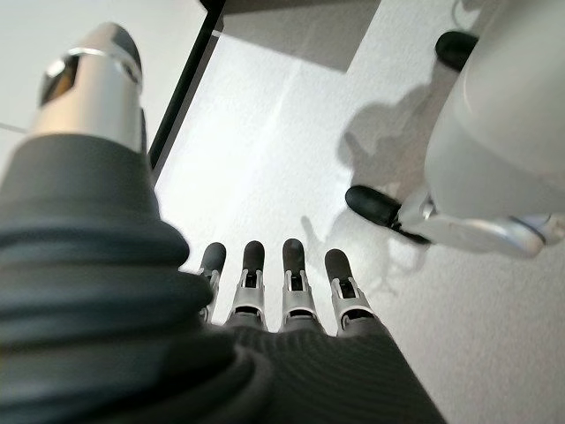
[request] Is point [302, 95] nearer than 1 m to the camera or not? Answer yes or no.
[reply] Yes
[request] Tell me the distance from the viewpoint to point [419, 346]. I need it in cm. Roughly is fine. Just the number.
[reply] 55
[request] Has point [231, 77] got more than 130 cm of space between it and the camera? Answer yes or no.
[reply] No
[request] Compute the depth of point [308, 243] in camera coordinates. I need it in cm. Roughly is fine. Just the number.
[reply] 60
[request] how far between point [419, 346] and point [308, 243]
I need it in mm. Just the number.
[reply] 282
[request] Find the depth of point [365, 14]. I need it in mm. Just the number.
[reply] 597
